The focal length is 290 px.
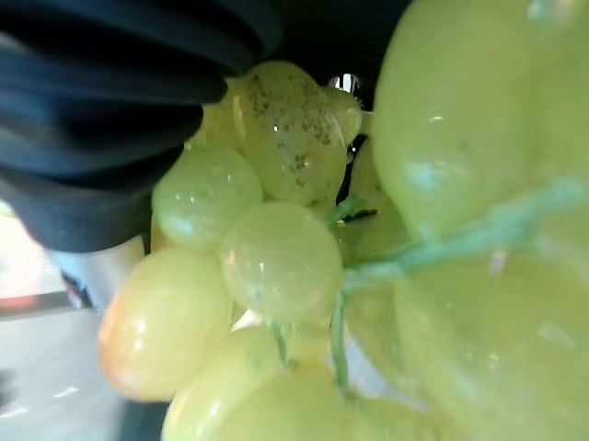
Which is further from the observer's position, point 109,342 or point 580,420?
point 109,342

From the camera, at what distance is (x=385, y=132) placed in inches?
2.75

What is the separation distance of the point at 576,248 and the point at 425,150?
3.2 cm

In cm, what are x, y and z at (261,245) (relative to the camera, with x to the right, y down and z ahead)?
(-0.4, 0.2, 6.3)

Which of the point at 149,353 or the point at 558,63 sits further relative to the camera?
the point at 149,353

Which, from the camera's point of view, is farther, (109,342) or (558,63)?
(109,342)

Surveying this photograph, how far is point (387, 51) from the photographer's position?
0.069 m

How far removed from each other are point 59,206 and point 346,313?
7.1 cm

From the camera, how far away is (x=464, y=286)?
6.3 centimetres

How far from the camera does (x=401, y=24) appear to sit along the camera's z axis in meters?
0.064

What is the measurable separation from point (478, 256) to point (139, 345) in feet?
0.264

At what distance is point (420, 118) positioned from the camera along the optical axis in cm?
6.3

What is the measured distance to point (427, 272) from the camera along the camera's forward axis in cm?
6.8

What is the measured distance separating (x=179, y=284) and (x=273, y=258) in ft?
0.083

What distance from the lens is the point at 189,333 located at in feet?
0.233

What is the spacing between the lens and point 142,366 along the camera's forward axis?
0.238 feet

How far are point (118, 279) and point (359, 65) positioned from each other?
3.45 inches

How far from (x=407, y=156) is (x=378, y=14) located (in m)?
0.063

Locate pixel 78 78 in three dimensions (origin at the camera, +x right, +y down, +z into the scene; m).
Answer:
(-0.026, -0.020, 0.037)

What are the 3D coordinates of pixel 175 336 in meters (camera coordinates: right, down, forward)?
(-0.026, 0.025, 0.071)

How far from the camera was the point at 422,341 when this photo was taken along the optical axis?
2.61 inches
